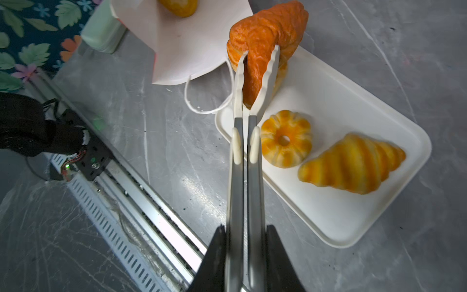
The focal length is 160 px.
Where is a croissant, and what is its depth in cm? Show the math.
Location: (352, 167)
Edge pixels: (347, 190), (357, 134)
Apparent span = √((357 − 347)² + (190 − 134)²) = 57 px
Actual span ≈ 7.8 cm
Depth = focal length × actual span ÷ apparent span = 160 × 7.8 ÷ 57 = 21.9 cm
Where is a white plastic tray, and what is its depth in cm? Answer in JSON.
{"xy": [339, 107], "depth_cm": 29.0}
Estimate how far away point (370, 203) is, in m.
0.252
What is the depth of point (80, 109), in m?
0.421
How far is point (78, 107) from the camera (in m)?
0.424
